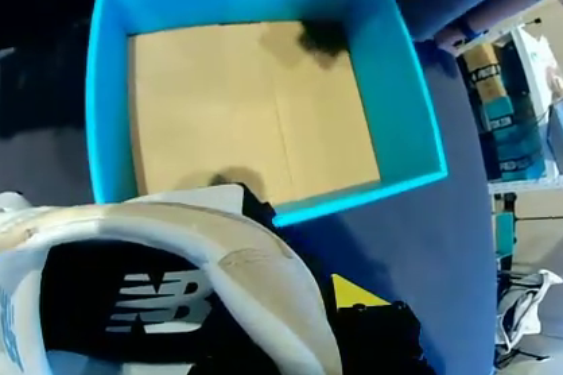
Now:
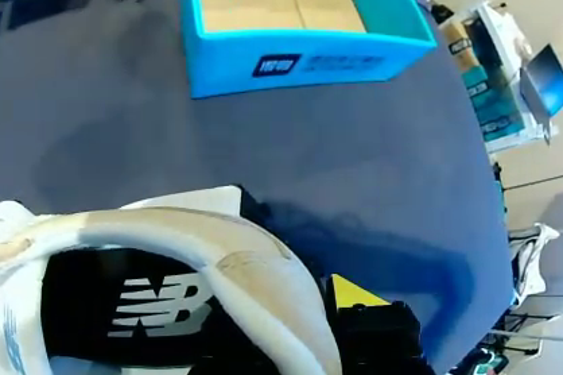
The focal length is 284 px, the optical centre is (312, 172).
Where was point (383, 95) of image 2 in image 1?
[374, 207]
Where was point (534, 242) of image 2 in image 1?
[534, 293]
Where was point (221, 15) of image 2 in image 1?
[170, 122]
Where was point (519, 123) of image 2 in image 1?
[540, 166]
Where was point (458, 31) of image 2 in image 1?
[487, 55]
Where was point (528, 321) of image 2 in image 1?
[518, 357]
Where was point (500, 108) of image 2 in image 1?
[523, 147]
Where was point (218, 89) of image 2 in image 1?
hidden
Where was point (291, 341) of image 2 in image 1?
on the gripper
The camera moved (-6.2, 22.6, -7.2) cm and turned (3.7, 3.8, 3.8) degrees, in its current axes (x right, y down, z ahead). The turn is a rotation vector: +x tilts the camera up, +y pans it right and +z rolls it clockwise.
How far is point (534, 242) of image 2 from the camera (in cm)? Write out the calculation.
Same point in image 1: (534, 293)
Lens distortion: too large to triangulate
Estimated depth ~ 105.0 cm
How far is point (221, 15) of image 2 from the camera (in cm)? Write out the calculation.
Same point in image 1: (170, 122)
Lens distortion: too large to triangulate
Estimated depth ~ 39.8 cm
